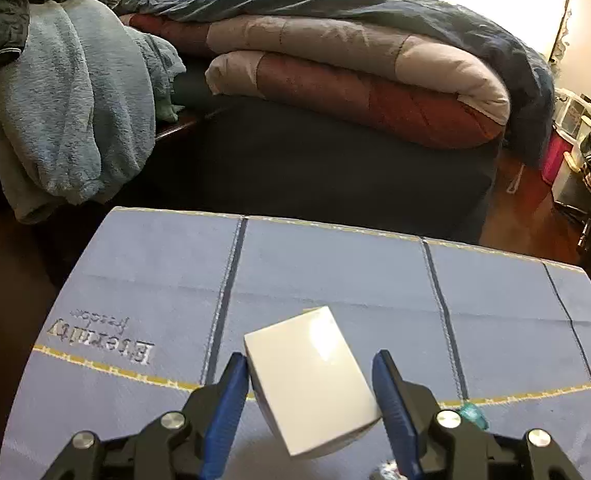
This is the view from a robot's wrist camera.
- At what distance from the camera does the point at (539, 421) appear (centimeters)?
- 15.1 centimeters or so.
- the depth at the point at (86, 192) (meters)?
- It's roughly 0.366 meters from the lens.
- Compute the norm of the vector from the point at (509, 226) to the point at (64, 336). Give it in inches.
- Around 64.0 inches.
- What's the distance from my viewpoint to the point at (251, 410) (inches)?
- Depth: 6.2 inches.
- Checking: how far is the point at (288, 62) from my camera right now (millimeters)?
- I'd say 495 millimeters.
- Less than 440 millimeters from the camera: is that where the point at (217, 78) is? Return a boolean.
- False
